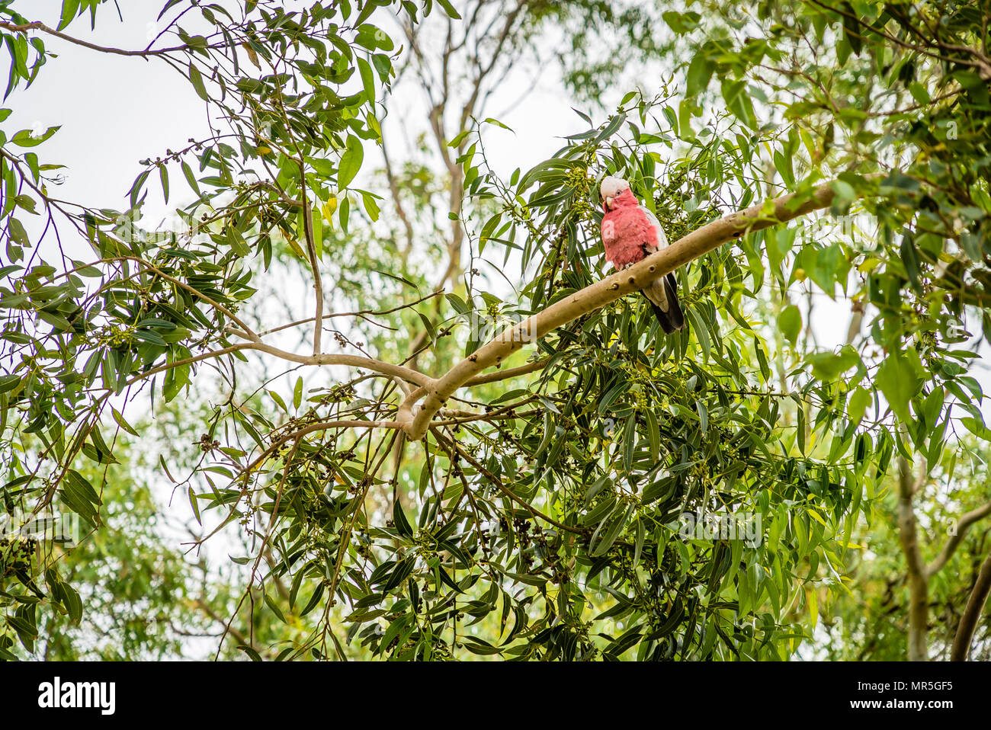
As seen in the photo, which lies farther from the camera: the tree branch seen at (611, 293) or the galah cockatoo? -> The galah cockatoo
Distance of the point at (145, 358) from camera < 4 ft? Write 1 for yes and 0 for no. -> 0
Depth estimate for the point at (317, 536), please. Use feet. -> 7.5 ft
How far is the tree branch seen at (611, 293) to the galah cockatoo seen at (636, 244), in feet? -> 1.2 ft
Depth of the point at (273, 25) from the viewer, in feet? -> 6.6 ft
What depth would a depth sensor at the camera report for the point at (264, 125), in feet? -> 7.1 ft
How distant is the point at (273, 25) from the point at (145, 358), in feet? -> 2.2 ft
